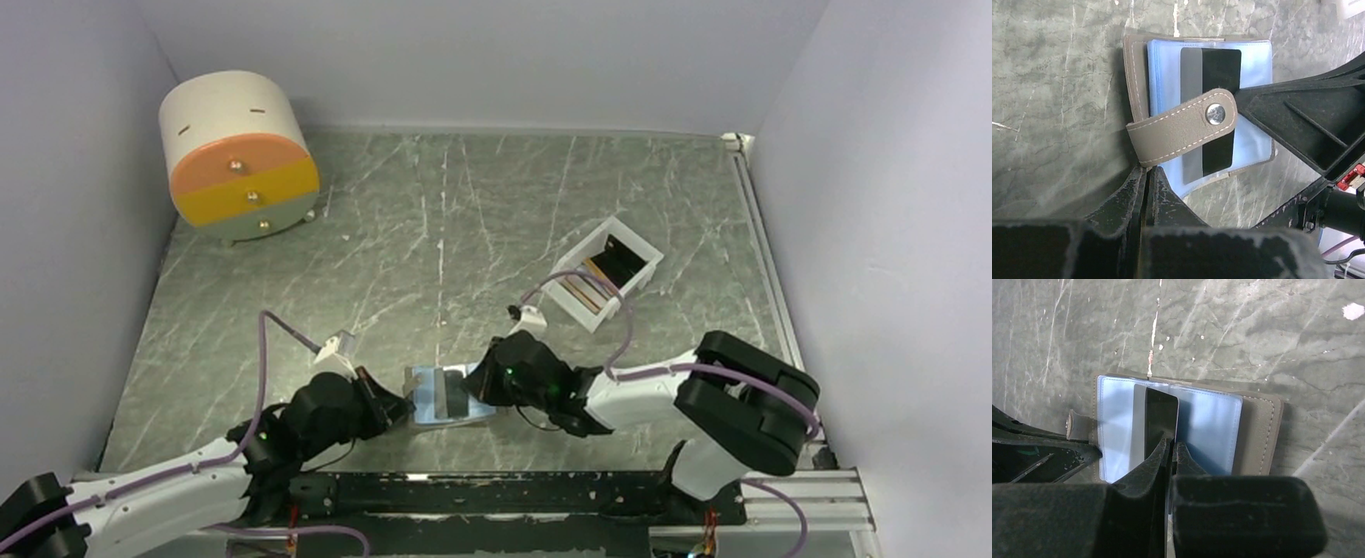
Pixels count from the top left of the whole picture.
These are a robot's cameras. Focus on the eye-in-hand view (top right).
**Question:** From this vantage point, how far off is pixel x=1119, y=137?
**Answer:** Approximately 5.9 inches.

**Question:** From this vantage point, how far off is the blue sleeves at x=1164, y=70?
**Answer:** Approximately 5.7 inches.

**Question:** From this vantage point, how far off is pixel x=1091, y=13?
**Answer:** Approximately 5.0 inches.

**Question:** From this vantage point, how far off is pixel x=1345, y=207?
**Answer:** Approximately 17.2 inches.

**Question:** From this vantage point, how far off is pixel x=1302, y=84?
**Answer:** Approximately 7.5 inches.

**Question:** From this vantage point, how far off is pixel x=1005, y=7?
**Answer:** Approximately 4.0 inches.

